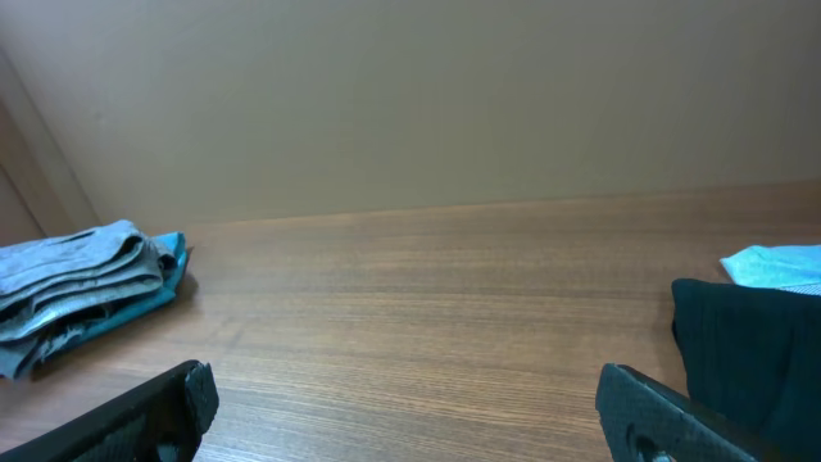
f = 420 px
Compared with the jaws, the black fabric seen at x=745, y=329 is off to the right.
